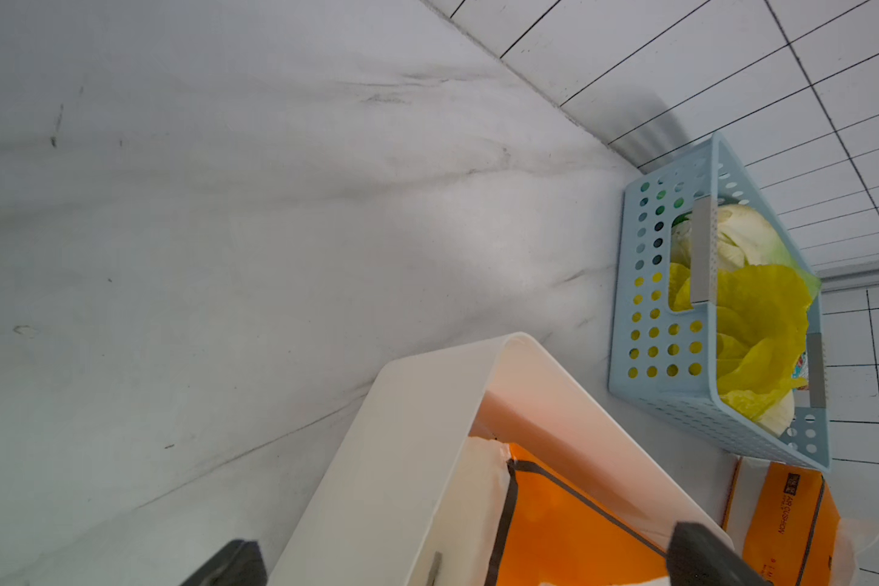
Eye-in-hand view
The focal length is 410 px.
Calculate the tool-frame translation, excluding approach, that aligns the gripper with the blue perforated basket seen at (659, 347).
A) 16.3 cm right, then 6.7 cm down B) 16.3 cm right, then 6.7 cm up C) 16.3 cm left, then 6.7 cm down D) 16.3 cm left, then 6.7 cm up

A

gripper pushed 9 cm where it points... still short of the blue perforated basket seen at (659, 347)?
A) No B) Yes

B

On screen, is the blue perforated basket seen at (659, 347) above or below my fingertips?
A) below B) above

B

